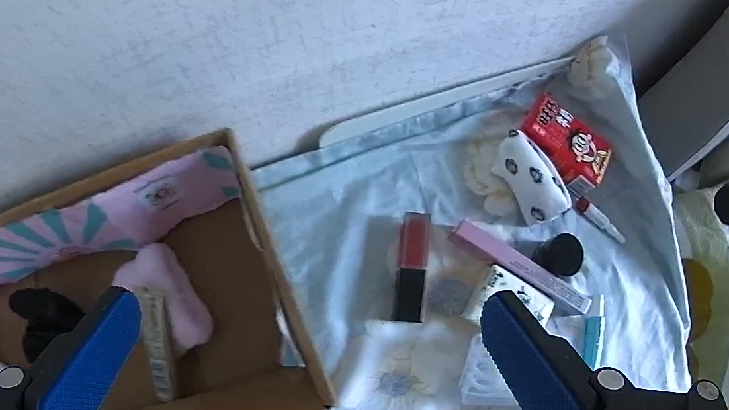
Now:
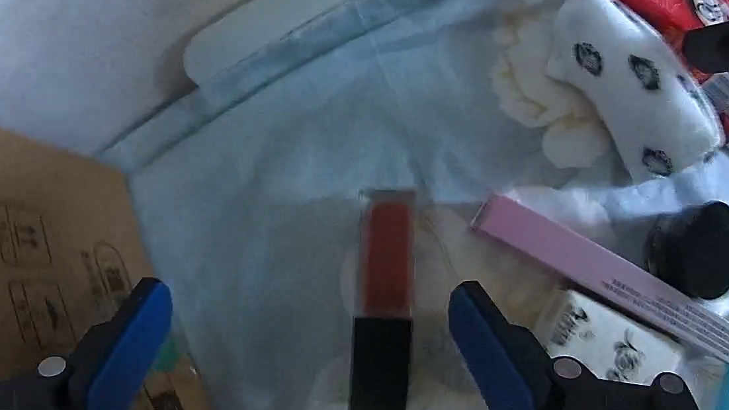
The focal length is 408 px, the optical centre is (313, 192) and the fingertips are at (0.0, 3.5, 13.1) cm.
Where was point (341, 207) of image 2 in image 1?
[390, 221]
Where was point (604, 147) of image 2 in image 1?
[514, 207]
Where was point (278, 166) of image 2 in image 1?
[357, 198]
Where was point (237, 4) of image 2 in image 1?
[353, 116]
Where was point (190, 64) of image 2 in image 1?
[322, 140]
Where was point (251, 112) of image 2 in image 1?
[344, 168]
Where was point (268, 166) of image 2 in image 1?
[351, 197]
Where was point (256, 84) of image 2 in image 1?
[348, 154]
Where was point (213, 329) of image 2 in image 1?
[313, 281]
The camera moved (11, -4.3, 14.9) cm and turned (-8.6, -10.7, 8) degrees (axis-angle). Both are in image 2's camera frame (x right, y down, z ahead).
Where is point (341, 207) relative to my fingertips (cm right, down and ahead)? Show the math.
In image 1: (390, 221)
Lens distortion: small
Corrected for the turn = (390, 221) rotated by (8.6, 10.7, -8) degrees = (472, 142)
Disparity in x = 472 - 341 = 131 px
Pixels from centre = 472 - 313 = 159 px
Depth = (focal length * move right - pixels from centre * move ahead) / disparity = (408 * 11 - 159 * 14.9) / 131 = (4488 - 2369.1) / 131 = 2118.9 / 131 = 16.2 cm
Right of the camera = (x - centre x) * depth / focal length = (341 - 313) * 16.2 / 408 = 1.1 cm
Down from the camera = (y - centre y) * depth / focal length = (207 - 192) * 16.2 / 408 = 0.6 cm
From the fingertips = (right, down, depth) - fingertips = (1.1, 0.6, 16.2) - (0.0, 3.5, 13.1) = (1.1, -2.9, 3.1) cm
If I closed now, would that point be between the fingertips? no
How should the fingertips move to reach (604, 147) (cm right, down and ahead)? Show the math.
In image 1: (514, 207)
Lens distortion: too large to triangulate
Depth ~ 13.7 cm
Right of the camera ~ 12.1 cm
Down from the camera ~ -1.9 cm
From the fingertips = (right, down, depth) - fingertips = (12.1, -1.9, 13.7) - (0.0, 3.5, 13.1) = (12.1, -5.4, 0.6) cm
If I closed now, would that point be between the fingertips? no
